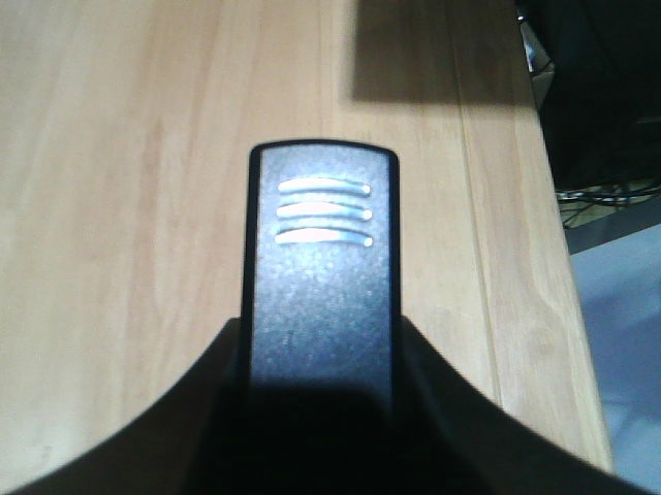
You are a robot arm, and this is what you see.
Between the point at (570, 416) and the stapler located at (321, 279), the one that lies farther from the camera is the point at (570, 416).
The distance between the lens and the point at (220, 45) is 12.1 in.
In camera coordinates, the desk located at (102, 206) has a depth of 10.3 in.
